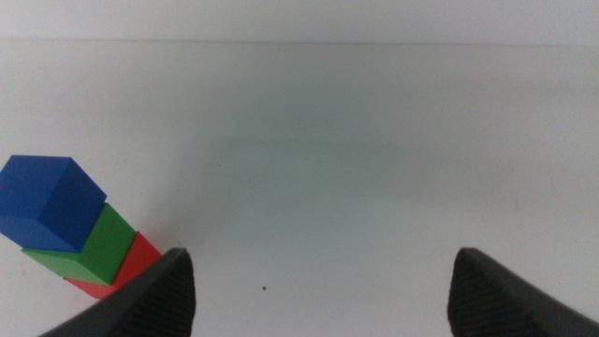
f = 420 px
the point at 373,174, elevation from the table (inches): 0
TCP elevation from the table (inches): 11
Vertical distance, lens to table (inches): 15
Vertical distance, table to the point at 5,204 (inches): 7
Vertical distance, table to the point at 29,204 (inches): 7
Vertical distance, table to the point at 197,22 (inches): 1
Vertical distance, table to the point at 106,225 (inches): 4
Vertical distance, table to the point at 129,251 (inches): 3
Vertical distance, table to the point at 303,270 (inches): 0
